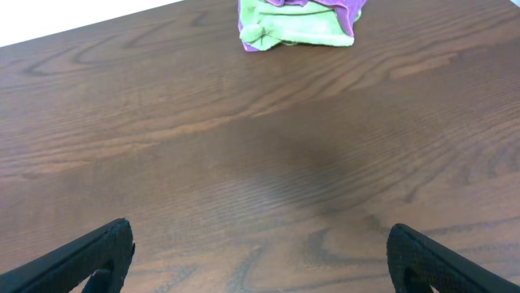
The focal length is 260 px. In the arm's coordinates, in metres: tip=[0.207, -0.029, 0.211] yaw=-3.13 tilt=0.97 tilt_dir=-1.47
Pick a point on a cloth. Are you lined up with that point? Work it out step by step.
Cloth: at (288, 24)
Where the gripper would land if lowered vertically: (283, 281)
Gap right in the image ≈ 0.023 m
Gap up in the image ≈ 0.355 m
Image right, in the arm's axes = (cos(yaw), sin(yaw)) = (cos(-3.13), sin(-3.13)) = (-1.000, -0.012)
Image up, in the arm's axes = (-sin(yaw), cos(yaw)) = (0.012, -1.000)
Move = gap right * image right + gap up * image up = 0.023 * (-1.000, -0.012) + 0.355 * (0.012, -1.000) = (-0.019, -0.355) m
New position = tip + move = (0.207, -0.029) + (-0.019, -0.355) = (0.188, -0.384) m
Distance to move = sqrt((-0.019)^2 + (-0.355)^2) = 0.356 m
Lined up (within 0.02 m)? 0.356 >= 0.02, so no
